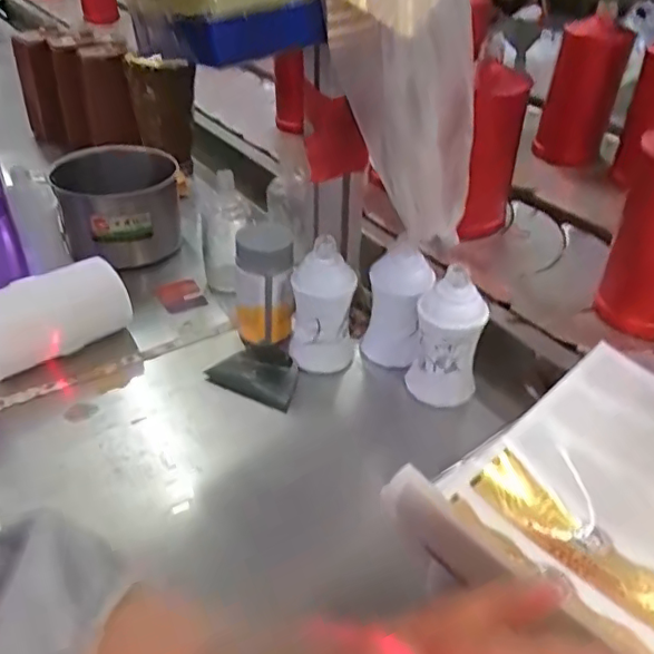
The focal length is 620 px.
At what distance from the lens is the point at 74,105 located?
2.960 feet

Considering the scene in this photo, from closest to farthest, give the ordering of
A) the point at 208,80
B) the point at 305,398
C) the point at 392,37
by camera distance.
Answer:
the point at 392,37 → the point at 305,398 → the point at 208,80

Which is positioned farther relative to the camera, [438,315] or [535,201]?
[535,201]

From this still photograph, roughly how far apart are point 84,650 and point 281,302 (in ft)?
1.229

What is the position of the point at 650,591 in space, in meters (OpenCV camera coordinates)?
(0.177, 0.145, 0.343)

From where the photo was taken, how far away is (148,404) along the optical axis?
1.694 feet

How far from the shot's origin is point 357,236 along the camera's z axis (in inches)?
24.55

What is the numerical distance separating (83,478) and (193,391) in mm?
124

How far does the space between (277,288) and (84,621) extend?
35.5 cm

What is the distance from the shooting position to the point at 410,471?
1.032 ft

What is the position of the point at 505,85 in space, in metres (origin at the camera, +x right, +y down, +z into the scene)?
(0.177, -0.240, 0.632)

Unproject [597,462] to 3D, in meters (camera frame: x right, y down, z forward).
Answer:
(0.173, 0.087, 0.401)

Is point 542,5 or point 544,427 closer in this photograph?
point 544,427

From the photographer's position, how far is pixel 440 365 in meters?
0.514

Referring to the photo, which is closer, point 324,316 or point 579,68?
point 324,316

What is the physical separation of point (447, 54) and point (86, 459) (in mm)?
389

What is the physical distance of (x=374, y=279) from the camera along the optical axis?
0.546 metres

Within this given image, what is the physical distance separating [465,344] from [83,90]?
2.216 ft

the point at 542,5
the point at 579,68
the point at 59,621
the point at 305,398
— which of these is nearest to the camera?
the point at 59,621

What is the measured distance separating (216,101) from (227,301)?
48.1cm

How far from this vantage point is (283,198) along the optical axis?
659 millimetres

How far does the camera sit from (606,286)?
0.570 meters

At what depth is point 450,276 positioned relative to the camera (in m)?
0.491
